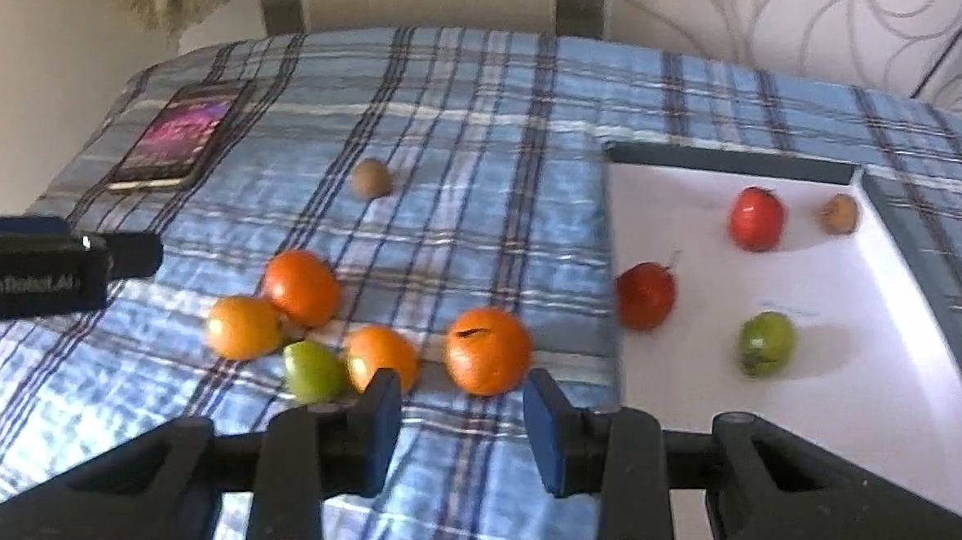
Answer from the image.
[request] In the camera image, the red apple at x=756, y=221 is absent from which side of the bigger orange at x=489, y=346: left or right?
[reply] left
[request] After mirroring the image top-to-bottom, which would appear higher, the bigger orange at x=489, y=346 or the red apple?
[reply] the bigger orange
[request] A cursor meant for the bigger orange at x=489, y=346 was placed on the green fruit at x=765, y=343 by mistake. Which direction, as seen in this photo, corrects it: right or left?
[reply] left
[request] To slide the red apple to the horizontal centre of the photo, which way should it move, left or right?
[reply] left
